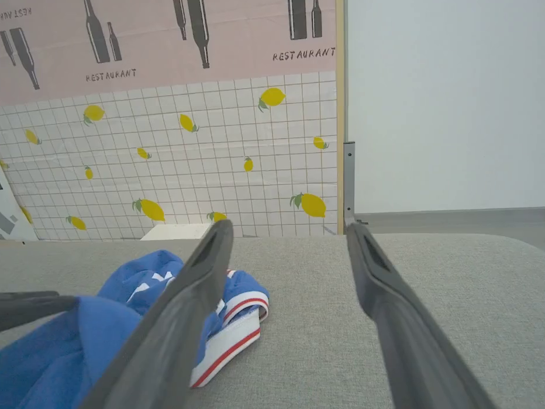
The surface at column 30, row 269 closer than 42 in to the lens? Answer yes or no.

Yes

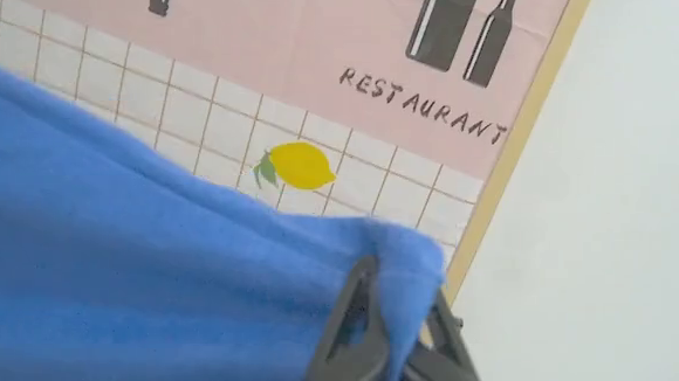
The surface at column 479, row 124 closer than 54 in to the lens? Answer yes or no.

Yes

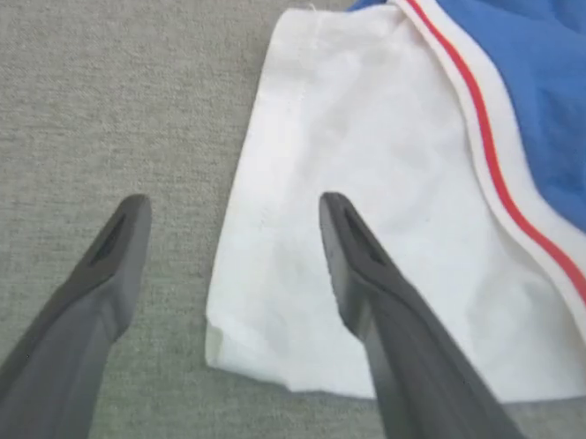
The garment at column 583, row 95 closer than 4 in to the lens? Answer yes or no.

No

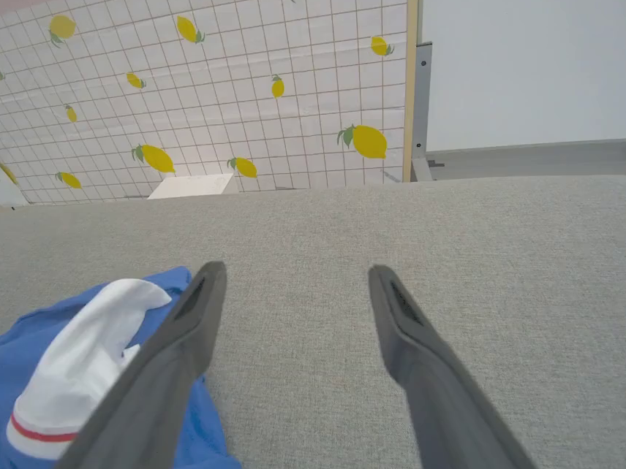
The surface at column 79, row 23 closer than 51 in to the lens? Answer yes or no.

Yes

